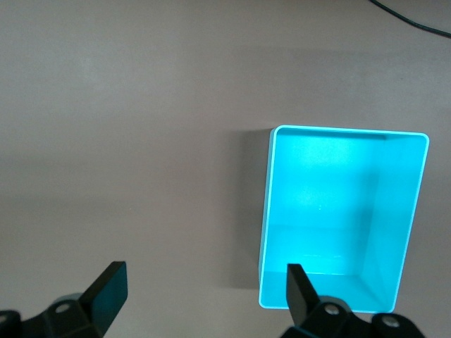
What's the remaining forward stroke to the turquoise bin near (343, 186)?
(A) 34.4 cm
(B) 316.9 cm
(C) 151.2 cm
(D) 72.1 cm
(A)
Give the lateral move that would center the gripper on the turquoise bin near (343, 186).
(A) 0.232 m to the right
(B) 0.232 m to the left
(A)
